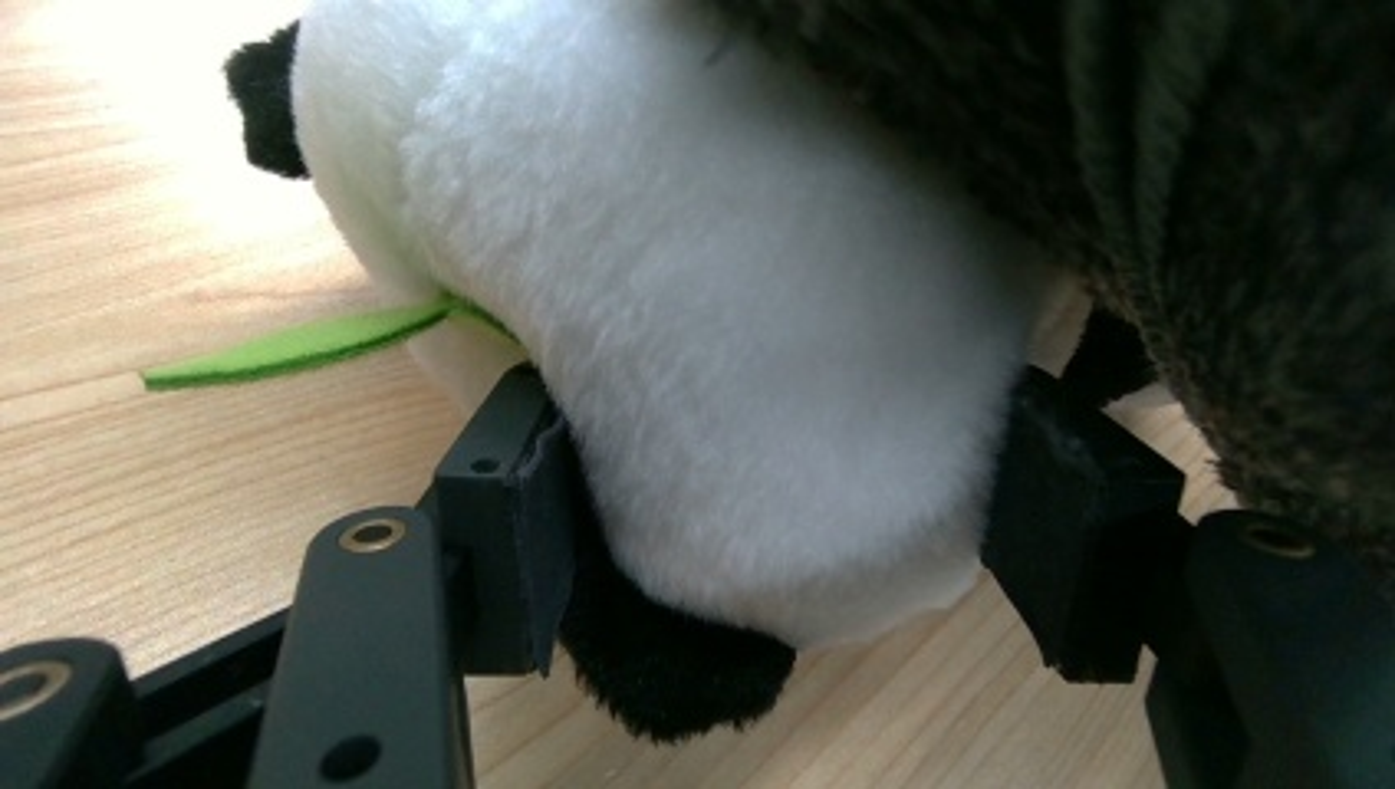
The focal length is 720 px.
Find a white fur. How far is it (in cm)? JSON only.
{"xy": [761, 297], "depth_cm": 9.1}
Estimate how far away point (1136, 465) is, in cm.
7.2
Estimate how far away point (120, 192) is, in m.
0.164
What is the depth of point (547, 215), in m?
0.082
